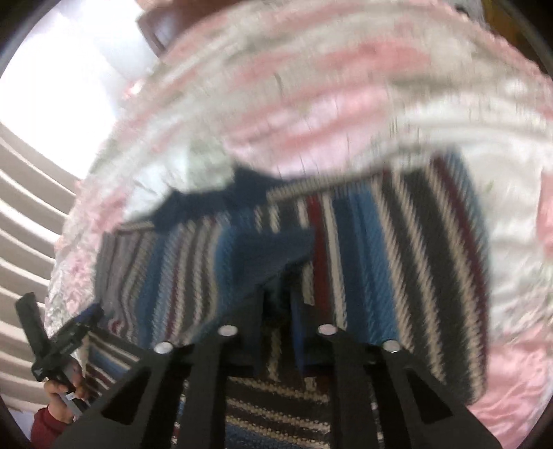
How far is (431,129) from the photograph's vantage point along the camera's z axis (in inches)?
5.42

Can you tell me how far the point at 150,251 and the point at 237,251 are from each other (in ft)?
0.418

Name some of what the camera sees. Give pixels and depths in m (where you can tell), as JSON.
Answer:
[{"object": "red sleeve", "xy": [51, 418]}, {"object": "striped sweater", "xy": [397, 248], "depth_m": 0.120}, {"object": "navy sleeve cuff", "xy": [270, 248], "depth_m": 0.166}]

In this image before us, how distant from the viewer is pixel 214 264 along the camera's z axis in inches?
7.12

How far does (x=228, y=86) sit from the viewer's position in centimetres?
35.3

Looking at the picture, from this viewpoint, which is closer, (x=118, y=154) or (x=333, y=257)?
(x=333, y=257)

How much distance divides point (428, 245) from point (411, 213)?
0.025m

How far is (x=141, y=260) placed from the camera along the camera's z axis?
0.225 metres

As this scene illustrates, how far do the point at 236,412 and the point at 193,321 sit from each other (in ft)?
0.293

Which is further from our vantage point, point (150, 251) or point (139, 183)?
point (139, 183)

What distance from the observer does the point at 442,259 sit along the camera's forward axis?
97mm

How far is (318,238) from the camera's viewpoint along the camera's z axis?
0.154m

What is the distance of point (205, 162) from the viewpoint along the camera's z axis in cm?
26.5

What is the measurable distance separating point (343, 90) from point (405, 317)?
0.254 metres

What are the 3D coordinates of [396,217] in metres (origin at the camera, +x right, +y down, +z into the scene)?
(0.082, -0.012, 0.127)

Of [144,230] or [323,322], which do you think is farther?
[144,230]

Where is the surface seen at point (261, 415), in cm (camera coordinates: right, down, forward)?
(-1.1, 13.1, 11.2)

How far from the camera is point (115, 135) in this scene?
0.568 m
